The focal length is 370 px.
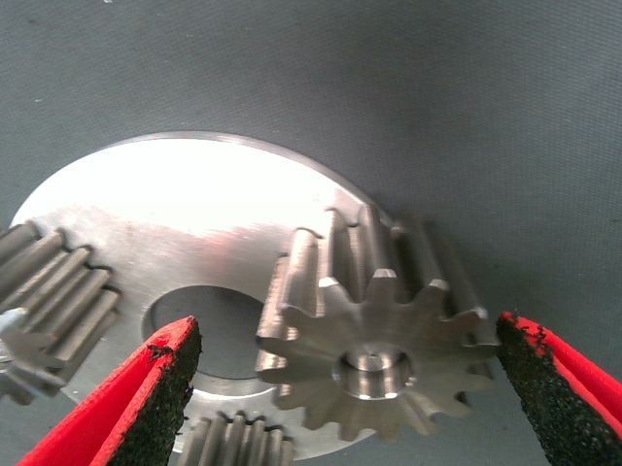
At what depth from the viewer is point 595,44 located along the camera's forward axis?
77 mm

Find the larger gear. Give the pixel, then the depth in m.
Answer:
(374, 331), 0.070 m

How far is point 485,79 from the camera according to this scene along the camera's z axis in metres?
0.08

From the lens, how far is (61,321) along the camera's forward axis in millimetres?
86

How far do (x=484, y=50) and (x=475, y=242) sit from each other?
0.05 metres

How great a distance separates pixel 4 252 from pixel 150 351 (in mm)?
45

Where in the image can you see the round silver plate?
(194, 215)

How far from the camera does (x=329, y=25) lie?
0.08 metres

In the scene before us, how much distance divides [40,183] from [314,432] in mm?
120

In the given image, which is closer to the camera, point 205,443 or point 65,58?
point 65,58

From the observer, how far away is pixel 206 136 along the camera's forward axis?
3.41 inches

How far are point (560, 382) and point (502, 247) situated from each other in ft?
0.12

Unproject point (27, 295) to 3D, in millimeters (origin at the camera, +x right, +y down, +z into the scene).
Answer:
(-66, 15, 85)

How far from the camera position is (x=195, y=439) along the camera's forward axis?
0.13m

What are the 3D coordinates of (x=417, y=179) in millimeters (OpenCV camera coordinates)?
(25, -12, 93)

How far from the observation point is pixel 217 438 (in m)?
0.13

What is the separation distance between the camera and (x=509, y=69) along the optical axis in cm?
7.9

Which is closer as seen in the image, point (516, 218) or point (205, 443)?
point (516, 218)

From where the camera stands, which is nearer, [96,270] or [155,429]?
[155,429]
